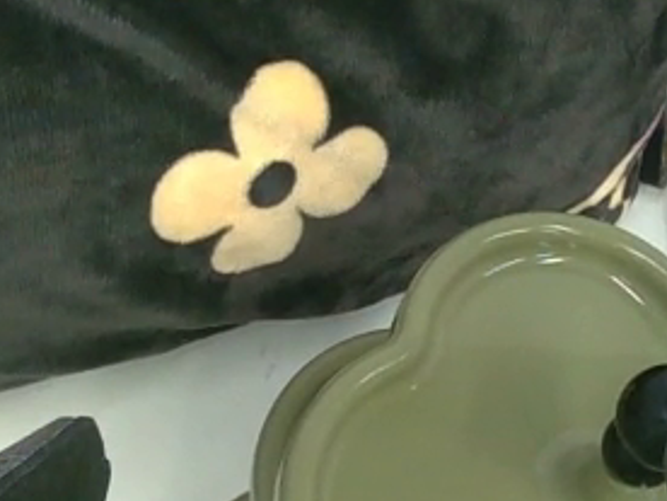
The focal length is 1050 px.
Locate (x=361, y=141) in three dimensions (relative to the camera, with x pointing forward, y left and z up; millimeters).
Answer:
(450, -13, 46)

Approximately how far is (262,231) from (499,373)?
0.511 ft

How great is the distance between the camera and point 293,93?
42.4 cm

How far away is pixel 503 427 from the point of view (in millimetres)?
339

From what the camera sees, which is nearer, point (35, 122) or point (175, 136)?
point (35, 122)

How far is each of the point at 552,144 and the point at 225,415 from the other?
0.755 feet

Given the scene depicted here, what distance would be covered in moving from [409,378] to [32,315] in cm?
18.5

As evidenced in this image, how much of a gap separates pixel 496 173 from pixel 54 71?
8.59 inches

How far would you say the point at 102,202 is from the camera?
0.418 m

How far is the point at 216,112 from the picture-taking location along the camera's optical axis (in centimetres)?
41.7

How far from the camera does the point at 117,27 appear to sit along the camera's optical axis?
387 mm

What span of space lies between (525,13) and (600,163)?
125mm

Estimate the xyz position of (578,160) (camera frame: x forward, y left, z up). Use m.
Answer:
(0.532, -0.126, 0.046)

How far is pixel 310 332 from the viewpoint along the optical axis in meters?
0.613

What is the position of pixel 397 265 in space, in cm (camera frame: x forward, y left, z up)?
(55.2, -3.5, -0.8)

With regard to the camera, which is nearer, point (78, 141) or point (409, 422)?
point (409, 422)

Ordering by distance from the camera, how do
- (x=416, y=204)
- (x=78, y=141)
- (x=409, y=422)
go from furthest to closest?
(x=416, y=204) → (x=78, y=141) → (x=409, y=422)

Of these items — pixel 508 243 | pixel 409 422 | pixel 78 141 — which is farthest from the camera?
pixel 78 141

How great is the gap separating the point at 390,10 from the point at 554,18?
3.12 inches

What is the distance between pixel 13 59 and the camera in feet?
1.242

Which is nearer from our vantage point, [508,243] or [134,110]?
[508,243]

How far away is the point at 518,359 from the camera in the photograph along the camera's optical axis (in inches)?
13.87

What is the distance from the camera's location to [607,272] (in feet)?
1.226
